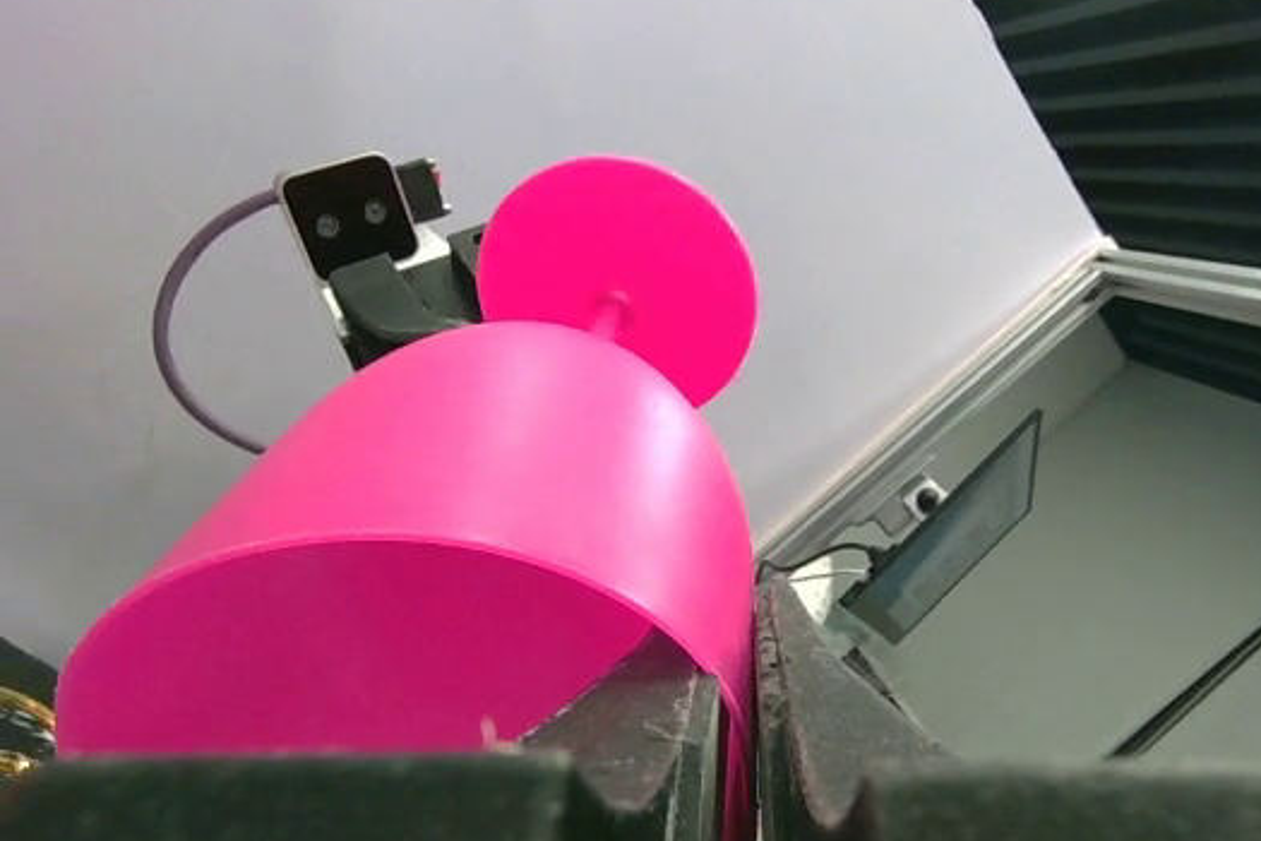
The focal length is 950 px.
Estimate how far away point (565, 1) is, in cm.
71.4
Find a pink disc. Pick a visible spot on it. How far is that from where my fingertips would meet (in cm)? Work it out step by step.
Where the fingertips would meet: at (739, 590), depth ≈ 14.9 cm
Pink disc: at (606, 246), depth ≈ 24.7 cm
Forward = object depth - fingertip depth = 24.7 - 14.9 = 9.8 cm
Right of the fingertips ≈ -3.6 cm
Down from the fingertips ≈ -7.8 cm
Total distance = √(forward² + right² + down²) = √(9.8² + (-3.6)² + (-7.8)²) = 13.0 cm
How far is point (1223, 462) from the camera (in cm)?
336.5
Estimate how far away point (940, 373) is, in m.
0.915
